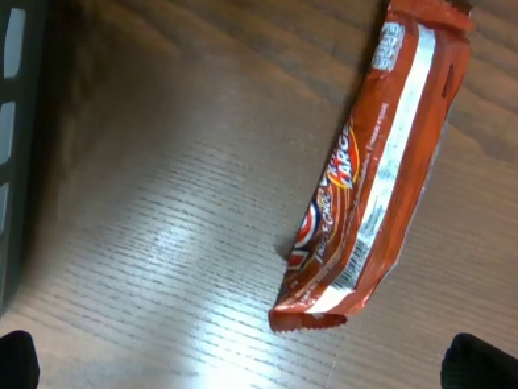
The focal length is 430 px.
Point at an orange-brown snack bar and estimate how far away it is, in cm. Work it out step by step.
Position in the image: (372, 166)
Endpoints: (331, 152), (423, 188)
Span in pixels = sqrt((423 - 331)^2 + (188 - 152)^2) = 99 px
True span ≈ 4.6 cm
Depth = focal length * true span / span in pixels = 430 * 4.6 / 99 = 20.0 cm
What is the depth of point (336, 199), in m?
0.213
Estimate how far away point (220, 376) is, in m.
0.273
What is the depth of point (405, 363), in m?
0.261
